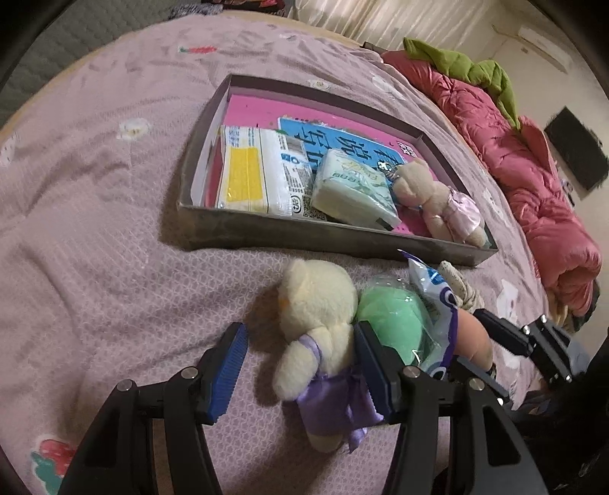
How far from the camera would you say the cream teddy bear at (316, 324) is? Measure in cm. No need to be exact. It's 10 cm away.
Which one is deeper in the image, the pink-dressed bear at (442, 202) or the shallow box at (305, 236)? That's the pink-dressed bear.
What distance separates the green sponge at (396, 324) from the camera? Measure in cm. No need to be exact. About 10 cm.
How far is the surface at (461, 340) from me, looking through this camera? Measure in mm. I'd say 115 mm.
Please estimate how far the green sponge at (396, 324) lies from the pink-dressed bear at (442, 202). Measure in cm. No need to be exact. 13 cm or so.
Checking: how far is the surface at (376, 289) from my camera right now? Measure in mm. It's about 118 mm away.
